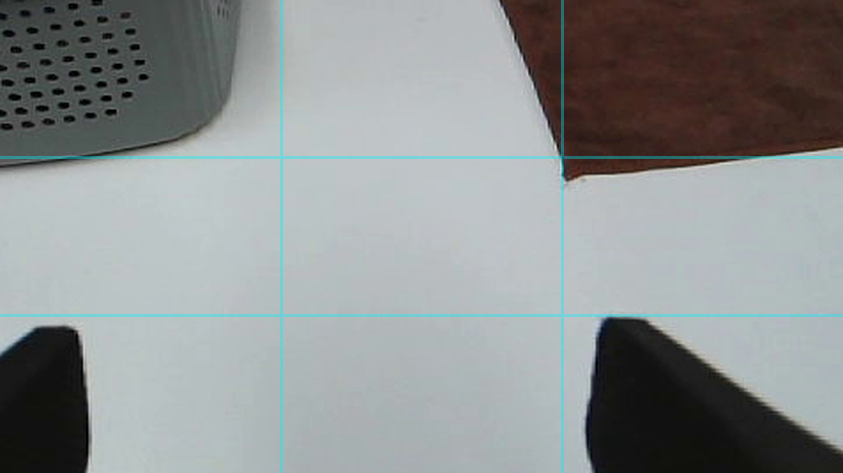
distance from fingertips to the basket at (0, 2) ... 31 cm.
